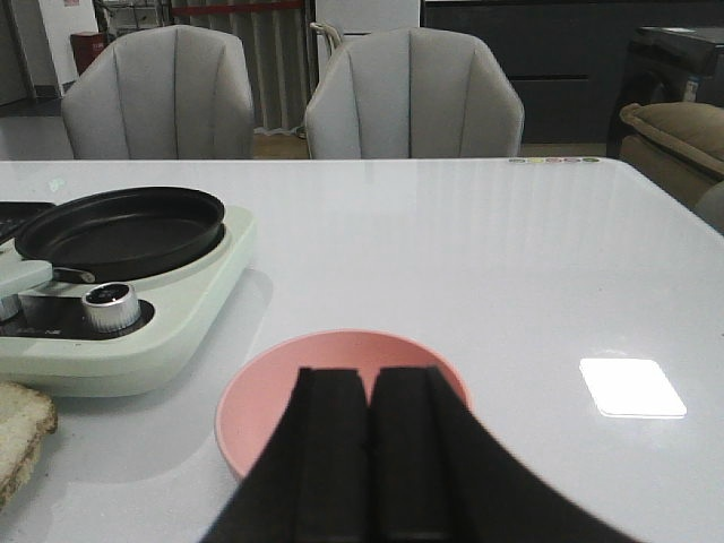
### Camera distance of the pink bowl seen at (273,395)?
323 mm

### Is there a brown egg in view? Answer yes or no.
no

